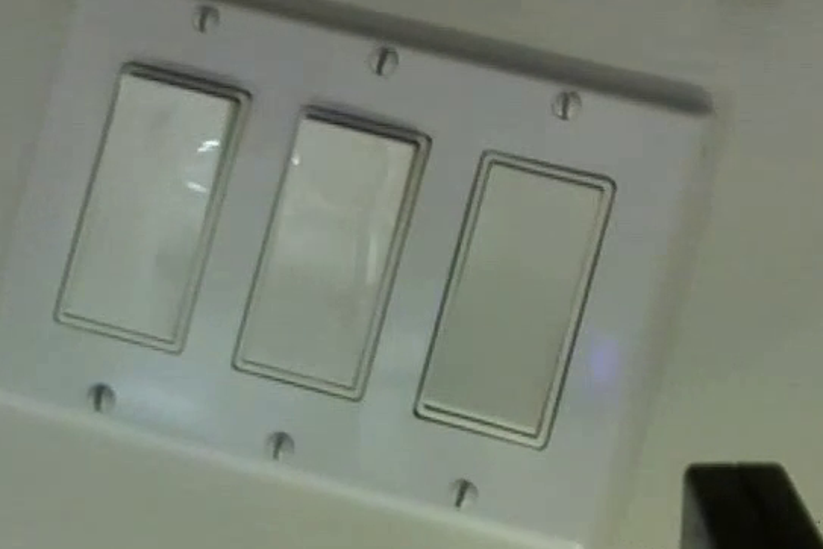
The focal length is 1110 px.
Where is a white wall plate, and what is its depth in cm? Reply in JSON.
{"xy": [370, 164], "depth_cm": 27.7}
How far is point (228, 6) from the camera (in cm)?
28.1
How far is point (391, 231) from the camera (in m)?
0.277
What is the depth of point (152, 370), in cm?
27.9
